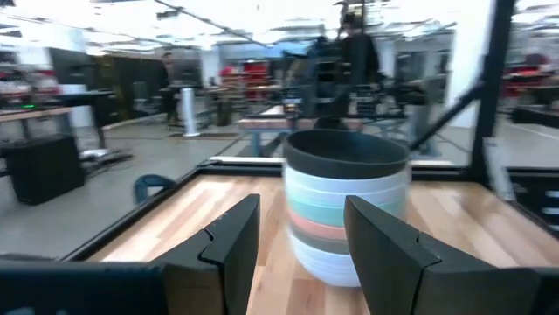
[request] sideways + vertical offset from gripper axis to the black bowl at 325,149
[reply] right: 2.0 inches; down: 2.7 inches
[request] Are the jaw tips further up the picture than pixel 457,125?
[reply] no
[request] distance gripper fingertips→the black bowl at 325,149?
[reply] 11.8 inches
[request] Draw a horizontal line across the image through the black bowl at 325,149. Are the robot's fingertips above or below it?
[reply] below
